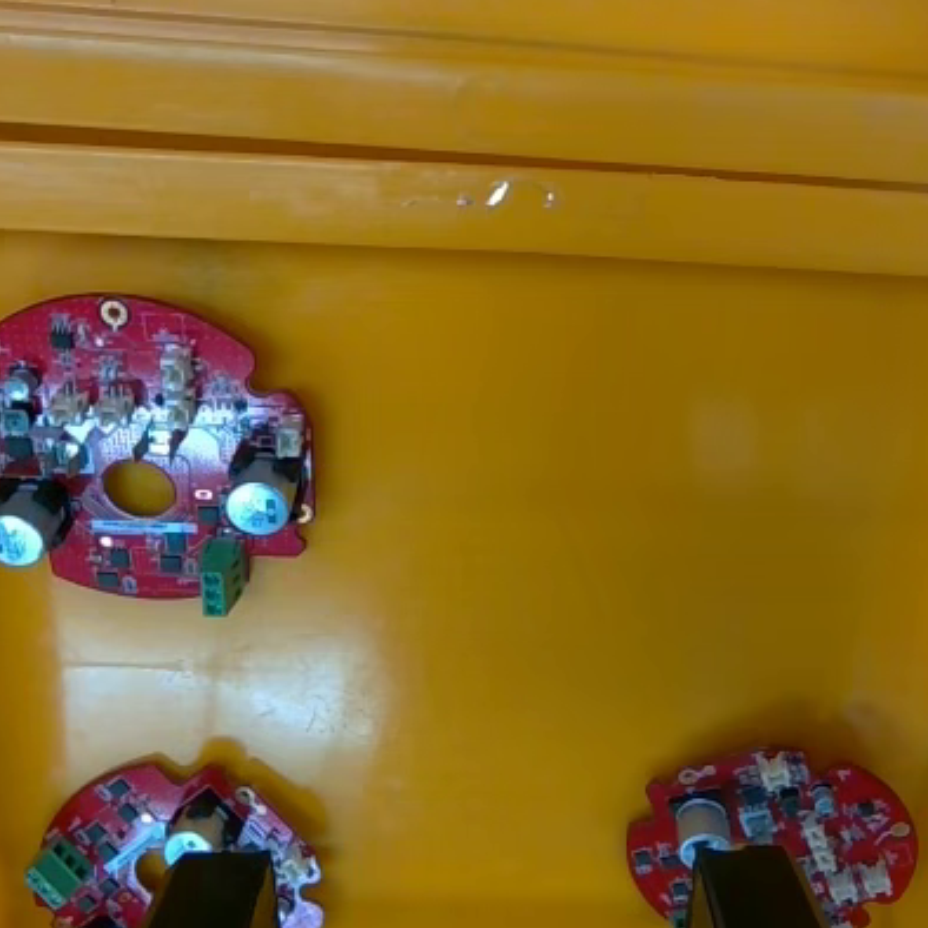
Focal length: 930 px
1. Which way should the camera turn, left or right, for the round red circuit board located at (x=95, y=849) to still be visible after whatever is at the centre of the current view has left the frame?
Left.
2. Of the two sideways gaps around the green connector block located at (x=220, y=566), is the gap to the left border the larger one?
No.
